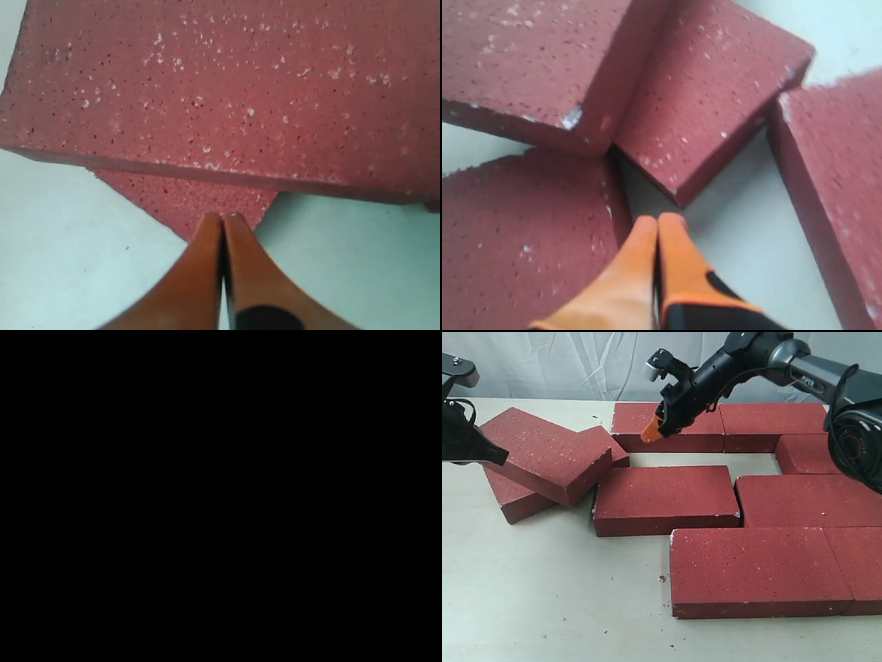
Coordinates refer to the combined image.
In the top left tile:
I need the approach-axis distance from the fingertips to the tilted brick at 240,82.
I'd say 7.8 centimeters.
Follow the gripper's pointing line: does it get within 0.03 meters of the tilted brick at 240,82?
no
